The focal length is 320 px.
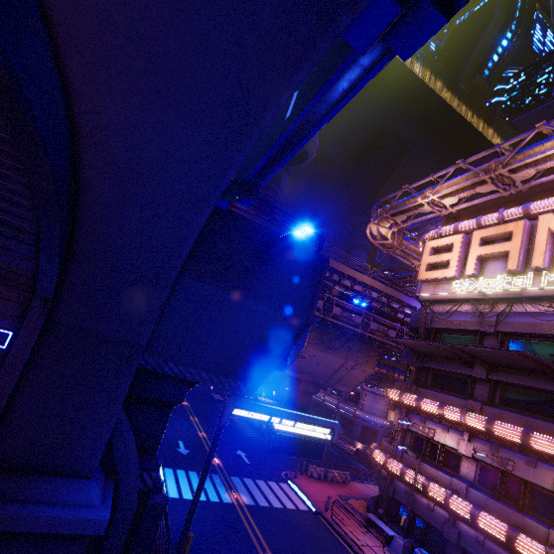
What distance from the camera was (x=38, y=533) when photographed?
7.75m

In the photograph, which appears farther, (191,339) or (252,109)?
(191,339)

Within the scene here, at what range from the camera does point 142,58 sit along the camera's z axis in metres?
3.79

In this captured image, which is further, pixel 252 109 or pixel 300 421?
pixel 300 421

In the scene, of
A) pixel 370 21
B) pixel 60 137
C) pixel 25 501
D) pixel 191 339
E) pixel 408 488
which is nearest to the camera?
pixel 370 21

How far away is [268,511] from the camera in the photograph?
1939cm

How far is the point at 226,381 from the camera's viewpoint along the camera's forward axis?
13.3m

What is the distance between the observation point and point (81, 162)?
629cm

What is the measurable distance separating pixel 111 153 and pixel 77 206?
81.5 inches

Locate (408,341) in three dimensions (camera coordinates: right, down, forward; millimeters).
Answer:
(8598, 4213, 20071)

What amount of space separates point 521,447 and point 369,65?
20305mm

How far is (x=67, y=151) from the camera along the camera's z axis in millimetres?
5715

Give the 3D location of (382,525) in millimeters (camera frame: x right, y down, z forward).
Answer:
(7002, 16456, 19804)

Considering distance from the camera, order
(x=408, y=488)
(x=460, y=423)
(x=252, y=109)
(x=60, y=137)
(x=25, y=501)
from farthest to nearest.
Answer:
(x=408, y=488)
(x=460, y=423)
(x=25, y=501)
(x=60, y=137)
(x=252, y=109)

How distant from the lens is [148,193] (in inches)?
264

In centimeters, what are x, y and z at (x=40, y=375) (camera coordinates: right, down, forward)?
(-629, 266, 868)

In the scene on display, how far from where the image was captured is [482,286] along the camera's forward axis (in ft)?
66.2

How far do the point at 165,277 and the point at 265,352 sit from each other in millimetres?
5327

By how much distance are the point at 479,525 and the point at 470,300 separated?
511 inches

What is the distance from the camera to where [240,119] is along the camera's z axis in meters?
4.21

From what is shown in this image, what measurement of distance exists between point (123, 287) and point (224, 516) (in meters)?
15.8

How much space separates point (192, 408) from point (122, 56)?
4149 cm

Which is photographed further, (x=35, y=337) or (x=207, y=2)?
(x=35, y=337)
